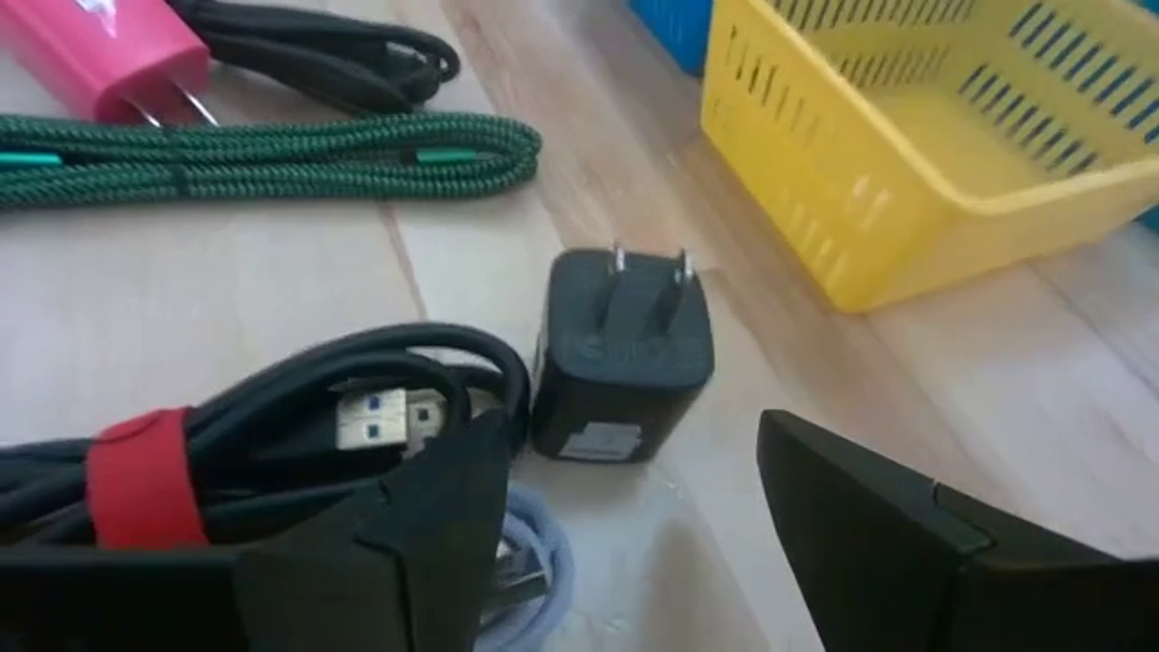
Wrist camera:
need width of the black plug
In mm, please. Approximately 35 mm.
Say the depth of the black plug. In mm, please. Approximately 113 mm.
Length of the straight line joining the red strap @ [136, 480] and the black plug @ [622, 354]? In mm, please. Approximately 86 mm.
